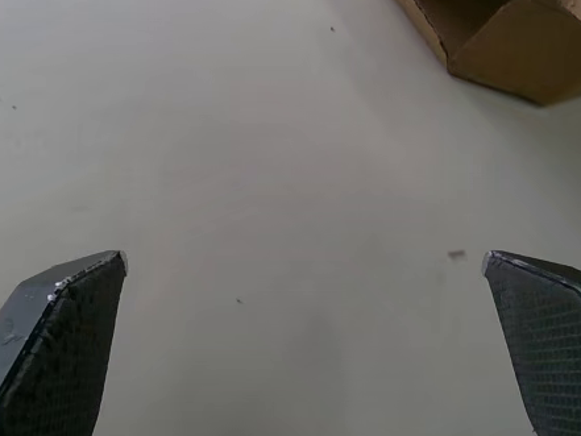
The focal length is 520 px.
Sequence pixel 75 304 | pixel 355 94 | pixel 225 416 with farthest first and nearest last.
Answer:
pixel 355 94
pixel 225 416
pixel 75 304

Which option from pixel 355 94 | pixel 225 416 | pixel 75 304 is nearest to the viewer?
pixel 75 304

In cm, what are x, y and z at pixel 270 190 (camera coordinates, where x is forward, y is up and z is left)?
(14.1, 0.7, 0.5)

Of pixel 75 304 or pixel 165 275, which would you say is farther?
pixel 165 275

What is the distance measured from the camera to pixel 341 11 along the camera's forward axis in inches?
7.59

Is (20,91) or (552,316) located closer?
(552,316)

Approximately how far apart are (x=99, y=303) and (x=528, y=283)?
0.071 meters

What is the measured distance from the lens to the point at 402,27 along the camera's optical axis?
0.199 m

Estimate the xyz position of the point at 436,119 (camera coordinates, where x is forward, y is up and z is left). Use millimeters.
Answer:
(178, 33, -49)

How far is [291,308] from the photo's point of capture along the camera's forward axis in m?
0.123

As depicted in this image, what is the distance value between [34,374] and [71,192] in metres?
0.069

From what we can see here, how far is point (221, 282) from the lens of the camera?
120 millimetres

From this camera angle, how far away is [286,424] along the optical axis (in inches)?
4.20

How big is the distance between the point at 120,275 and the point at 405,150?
10.2 cm

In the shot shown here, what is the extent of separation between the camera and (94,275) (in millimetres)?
81

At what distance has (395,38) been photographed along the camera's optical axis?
0.637 ft

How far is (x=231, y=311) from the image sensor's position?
0.383ft

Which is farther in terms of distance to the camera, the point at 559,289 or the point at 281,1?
the point at 281,1

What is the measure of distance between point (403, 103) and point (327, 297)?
0.081 meters

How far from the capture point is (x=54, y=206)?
118 millimetres

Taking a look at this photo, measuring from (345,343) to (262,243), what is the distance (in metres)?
0.032

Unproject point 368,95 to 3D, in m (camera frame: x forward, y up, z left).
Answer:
(0.174, 0.040, -0.025)
